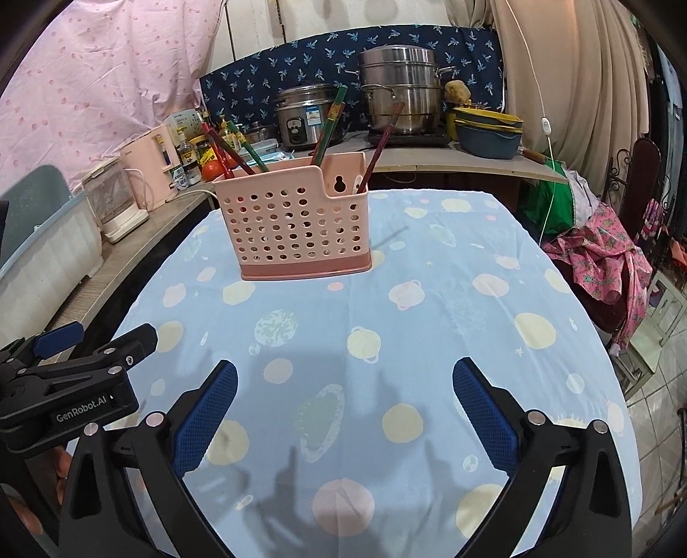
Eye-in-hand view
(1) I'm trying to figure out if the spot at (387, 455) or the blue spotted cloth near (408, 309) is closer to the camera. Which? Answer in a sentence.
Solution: The spot at (387, 455) is in front.
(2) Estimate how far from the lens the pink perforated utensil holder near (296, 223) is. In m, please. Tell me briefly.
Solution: Estimated at 0.306 m.
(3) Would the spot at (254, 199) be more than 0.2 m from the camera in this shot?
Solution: Yes
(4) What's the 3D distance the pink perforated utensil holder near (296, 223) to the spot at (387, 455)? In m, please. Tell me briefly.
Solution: Somewhere around 0.260 m.
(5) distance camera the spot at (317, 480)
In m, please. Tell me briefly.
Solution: 0.167 m from the camera.
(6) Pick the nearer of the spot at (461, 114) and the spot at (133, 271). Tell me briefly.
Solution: Should be the spot at (133, 271).
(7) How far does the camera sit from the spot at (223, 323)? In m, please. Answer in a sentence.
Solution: The camera is 0.302 m from the spot at (223, 323).
